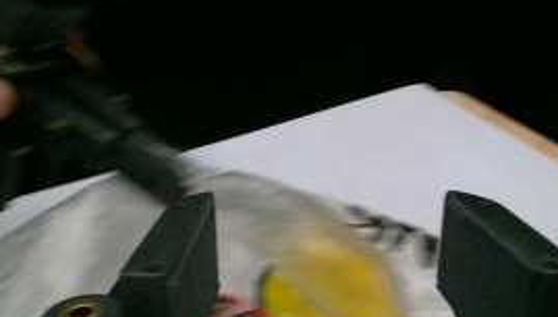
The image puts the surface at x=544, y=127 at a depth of 1.513 meters.
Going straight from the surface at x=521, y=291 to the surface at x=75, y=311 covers 0.069 meters.
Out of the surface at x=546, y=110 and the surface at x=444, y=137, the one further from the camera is the surface at x=546, y=110.
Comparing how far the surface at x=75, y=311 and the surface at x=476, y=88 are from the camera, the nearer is the surface at x=75, y=311.
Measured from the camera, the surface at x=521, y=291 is 0.070 meters away.
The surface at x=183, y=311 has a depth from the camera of 0.073 meters.
